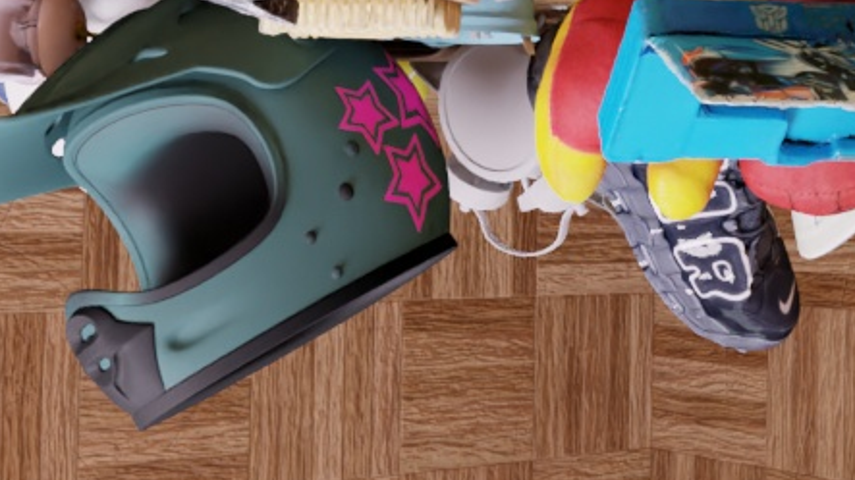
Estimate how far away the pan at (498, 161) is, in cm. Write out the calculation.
Opposite edges: (421, 91), (788, 305)
True span: about 31.2 cm
Apparent span = sqrt((788 - 421)^2 + (305 - 91)^2) = 425 px
Focal length: about 1770 px
Distance = focal length * true span / apparent span = 1770 * 31.2 / 425 = 129.9 cm
